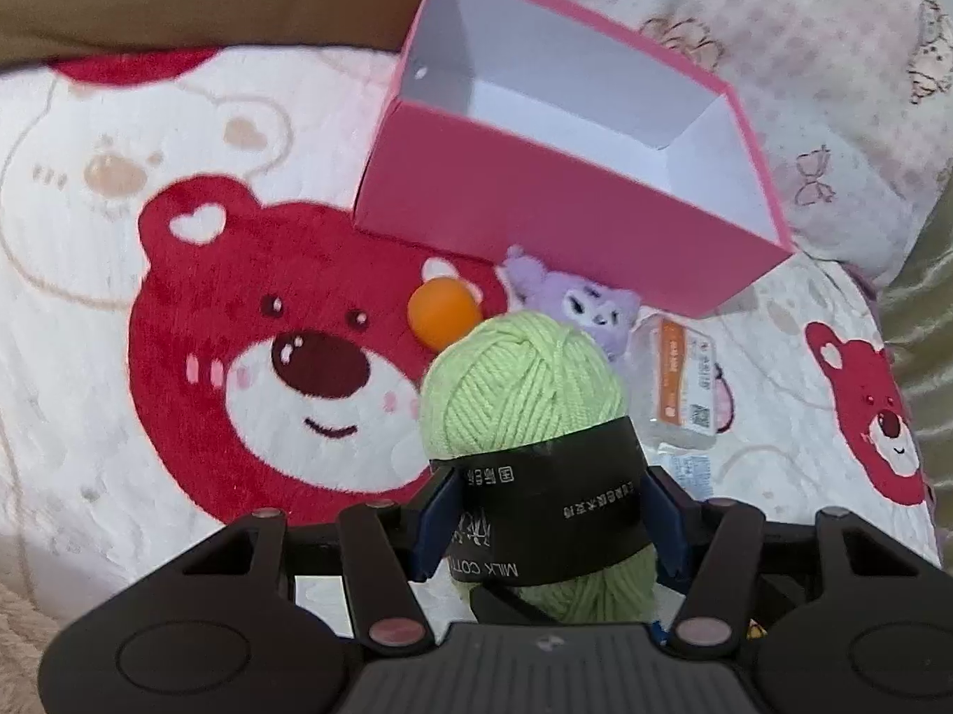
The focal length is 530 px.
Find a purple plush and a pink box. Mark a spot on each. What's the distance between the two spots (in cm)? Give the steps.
Purple plush: pixel (601, 310), depth ≈ 33.4 cm
Pink box: pixel (569, 177), depth ≈ 27.2 cm
Gap across the image ≈ 7.1 cm
Depth gap = 33.4 − 27.2 = 6.2 cm
Straight-line distance = √(gap across the image² + depth gap²) = √(7.1² + 6.2²) = 9.4 cm
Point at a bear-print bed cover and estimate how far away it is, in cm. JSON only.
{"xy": [196, 342], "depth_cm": 23.0}
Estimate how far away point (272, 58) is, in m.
0.32
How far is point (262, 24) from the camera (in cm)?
30.0
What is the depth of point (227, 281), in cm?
25.1
